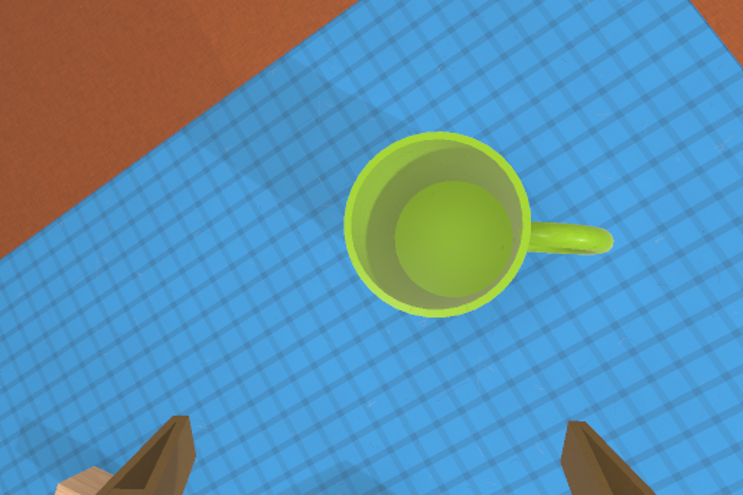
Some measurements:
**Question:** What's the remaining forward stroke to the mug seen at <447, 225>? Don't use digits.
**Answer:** One hundred ninety-eight millimetres.

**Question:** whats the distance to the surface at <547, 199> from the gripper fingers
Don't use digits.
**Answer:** Two hundred twenty-one millimetres.

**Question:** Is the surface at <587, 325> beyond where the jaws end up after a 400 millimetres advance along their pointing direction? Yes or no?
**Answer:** No.

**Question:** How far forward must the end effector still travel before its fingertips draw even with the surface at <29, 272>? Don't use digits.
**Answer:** Two hundred thirty-nine millimetres.

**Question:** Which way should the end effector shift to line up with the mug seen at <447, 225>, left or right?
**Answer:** Right.

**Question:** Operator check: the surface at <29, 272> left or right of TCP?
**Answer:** Left.

